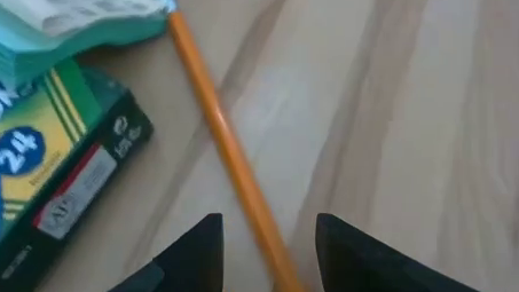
Would tapping the yellow-green crayon box seen at <0, 188> from the left move it closer to the middle of the image?

Yes.

If the image is split into two equal columns numbered 0 and 1 from the left, which holds the yellow-green crayon box seen at <0, 188>, column 0 or column 1?

Column 0.

